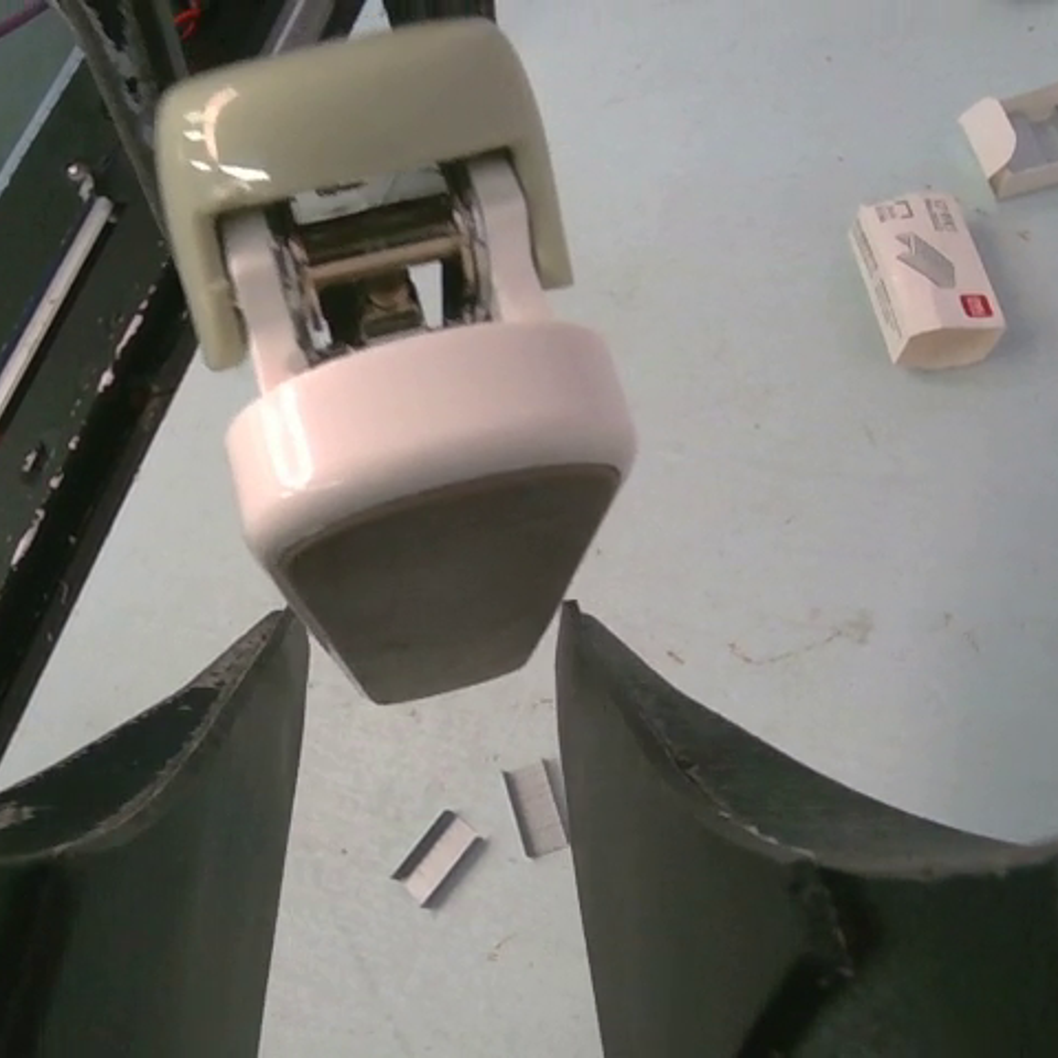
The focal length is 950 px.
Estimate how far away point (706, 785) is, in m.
0.08
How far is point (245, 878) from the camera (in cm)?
10.4
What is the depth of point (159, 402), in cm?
40.4
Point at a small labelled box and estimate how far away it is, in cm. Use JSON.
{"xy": [913, 243], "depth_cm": 29.1}
